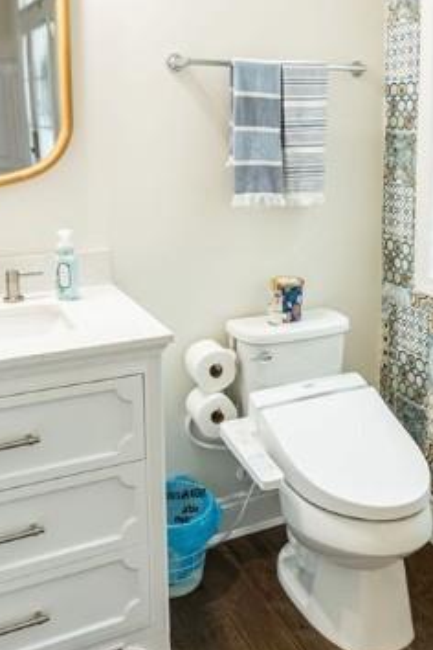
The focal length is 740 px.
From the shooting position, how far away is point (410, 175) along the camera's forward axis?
90.6 inches

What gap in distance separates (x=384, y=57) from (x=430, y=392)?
3.61 feet

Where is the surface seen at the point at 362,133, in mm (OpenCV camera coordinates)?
(484, -638, 2373)

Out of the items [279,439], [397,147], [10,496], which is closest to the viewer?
[10,496]

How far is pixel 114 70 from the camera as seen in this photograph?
6.59 feet

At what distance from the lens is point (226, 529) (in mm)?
2491

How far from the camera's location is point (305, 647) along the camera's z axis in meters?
2.01

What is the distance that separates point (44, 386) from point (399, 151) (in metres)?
1.38

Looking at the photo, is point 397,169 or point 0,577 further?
point 397,169

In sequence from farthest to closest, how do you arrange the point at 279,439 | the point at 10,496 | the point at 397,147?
the point at 397,147, the point at 279,439, the point at 10,496

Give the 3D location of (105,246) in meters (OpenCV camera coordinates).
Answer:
(-0.31, -0.23, 2.12)

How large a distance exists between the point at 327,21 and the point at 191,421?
4.29ft

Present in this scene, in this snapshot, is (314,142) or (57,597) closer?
(57,597)

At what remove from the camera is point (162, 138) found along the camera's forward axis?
2114 mm

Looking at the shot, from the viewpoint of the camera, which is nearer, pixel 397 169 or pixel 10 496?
pixel 10 496

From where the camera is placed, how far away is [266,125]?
2.12m

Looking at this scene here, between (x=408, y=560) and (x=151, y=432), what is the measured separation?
1.08 meters

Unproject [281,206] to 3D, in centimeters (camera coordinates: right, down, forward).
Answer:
(21, -38, 231)

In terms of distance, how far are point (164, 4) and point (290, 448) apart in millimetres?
1260

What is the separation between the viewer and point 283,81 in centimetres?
211

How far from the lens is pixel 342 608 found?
2.00 metres

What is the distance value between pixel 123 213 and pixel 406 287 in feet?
3.10

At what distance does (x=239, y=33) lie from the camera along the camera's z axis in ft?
6.98
